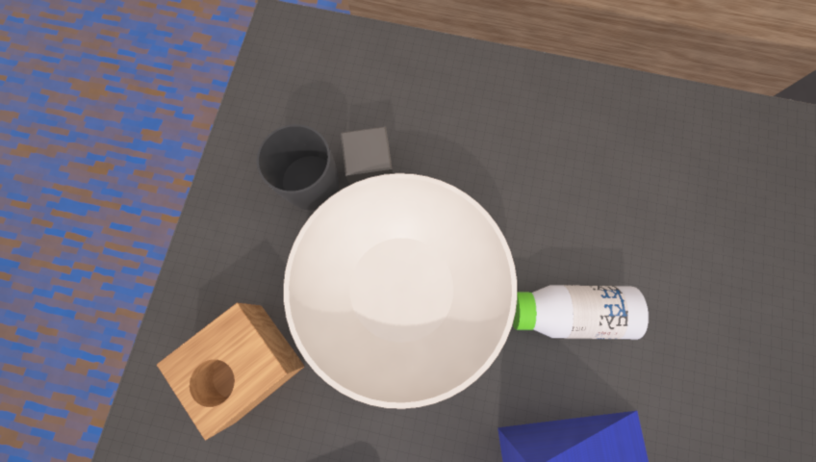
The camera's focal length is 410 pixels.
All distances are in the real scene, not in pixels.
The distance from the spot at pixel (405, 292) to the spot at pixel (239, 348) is 137 millimeters.
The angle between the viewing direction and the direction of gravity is 13 deg.
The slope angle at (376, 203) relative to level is 50 deg.
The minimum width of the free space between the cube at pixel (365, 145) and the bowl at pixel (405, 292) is 12 millimeters.
